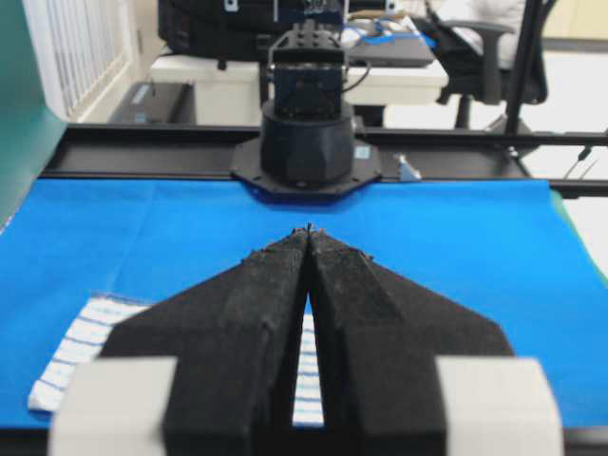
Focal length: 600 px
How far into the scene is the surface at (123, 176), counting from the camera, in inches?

Approximately 33.9 in

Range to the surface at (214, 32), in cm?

Approximately 146.3 cm

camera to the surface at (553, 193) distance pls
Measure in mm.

Approximately 811 mm

